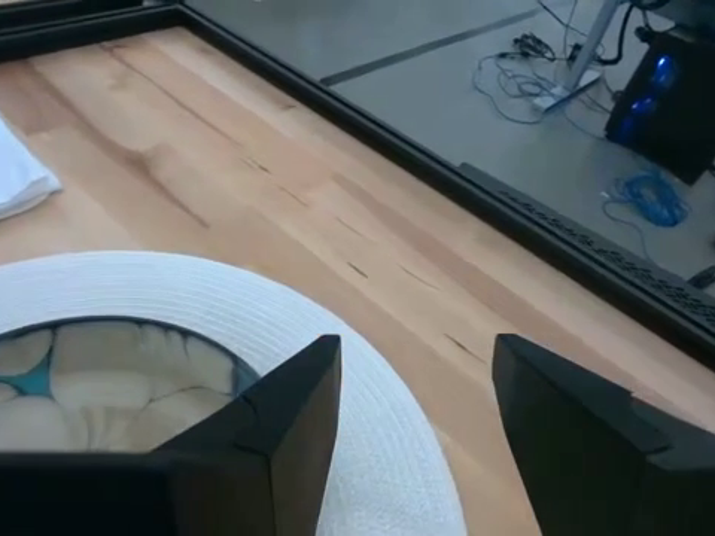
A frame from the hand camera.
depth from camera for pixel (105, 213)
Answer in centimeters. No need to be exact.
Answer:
Depth: 36 centimeters.
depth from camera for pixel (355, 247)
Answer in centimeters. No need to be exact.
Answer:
Depth: 37 centimeters.
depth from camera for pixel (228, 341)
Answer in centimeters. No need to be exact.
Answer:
Depth: 30 centimeters.
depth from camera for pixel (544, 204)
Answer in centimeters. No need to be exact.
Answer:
Depth: 187 centimeters.
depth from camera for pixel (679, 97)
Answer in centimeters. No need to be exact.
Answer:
Depth: 206 centimeters.
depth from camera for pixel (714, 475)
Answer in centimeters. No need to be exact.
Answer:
Depth: 5 centimeters.
